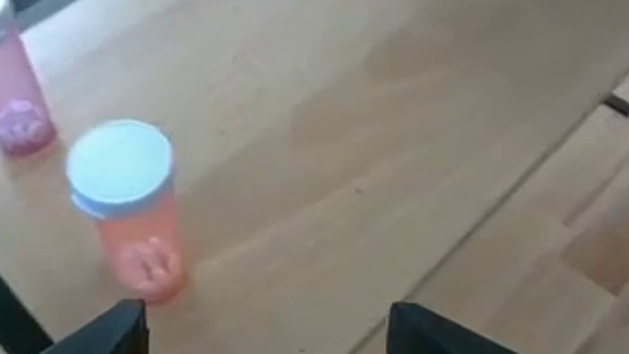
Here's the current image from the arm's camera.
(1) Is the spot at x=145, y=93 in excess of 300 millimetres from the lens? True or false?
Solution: false
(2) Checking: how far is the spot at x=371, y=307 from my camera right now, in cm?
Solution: 19.8 centimetres
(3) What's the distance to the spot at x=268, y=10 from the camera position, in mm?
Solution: 280 millimetres
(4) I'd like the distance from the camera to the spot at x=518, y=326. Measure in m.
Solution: 0.359 metres
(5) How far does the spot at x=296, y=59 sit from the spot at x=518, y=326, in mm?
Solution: 206 millimetres
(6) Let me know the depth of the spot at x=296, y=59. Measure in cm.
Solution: 26.2 centimetres
